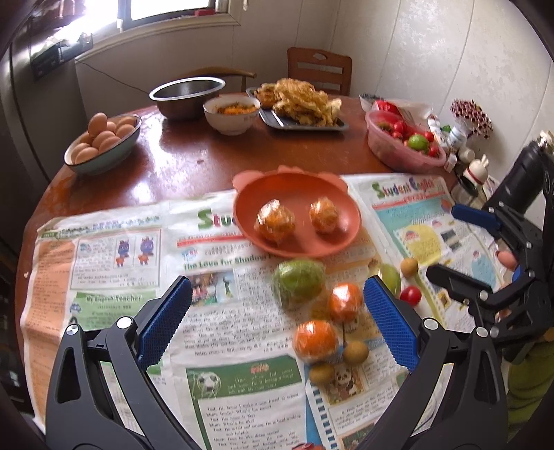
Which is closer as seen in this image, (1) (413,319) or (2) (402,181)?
(1) (413,319)

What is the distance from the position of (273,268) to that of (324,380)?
128 millimetres

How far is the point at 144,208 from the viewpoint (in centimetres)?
25.0

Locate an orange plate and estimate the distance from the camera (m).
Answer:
(298, 239), 0.252 m

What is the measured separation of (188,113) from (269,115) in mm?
191

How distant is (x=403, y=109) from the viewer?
0.423 m

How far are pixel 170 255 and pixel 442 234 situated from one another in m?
0.419

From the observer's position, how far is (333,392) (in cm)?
14.8

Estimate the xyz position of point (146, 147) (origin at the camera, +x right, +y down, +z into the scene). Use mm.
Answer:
(-261, -147, 351)

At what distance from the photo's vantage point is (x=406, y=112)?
1.394 ft

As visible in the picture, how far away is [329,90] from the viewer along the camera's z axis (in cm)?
106.8

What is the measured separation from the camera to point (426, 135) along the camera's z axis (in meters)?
0.384

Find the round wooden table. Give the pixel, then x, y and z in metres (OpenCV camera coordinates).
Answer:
(166, 173), at (-0.178, -0.078, 0.307)

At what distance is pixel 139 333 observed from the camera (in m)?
0.060

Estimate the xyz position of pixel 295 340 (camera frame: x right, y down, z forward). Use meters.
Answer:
(0.016, 0.099, 0.158)

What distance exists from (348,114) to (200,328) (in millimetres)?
632

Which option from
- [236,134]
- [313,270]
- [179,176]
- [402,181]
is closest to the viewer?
[313,270]

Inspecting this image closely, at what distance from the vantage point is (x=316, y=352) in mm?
146

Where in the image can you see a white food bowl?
(232,114)

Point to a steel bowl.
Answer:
(187, 93)

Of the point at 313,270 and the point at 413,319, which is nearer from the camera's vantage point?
the point at 413,319
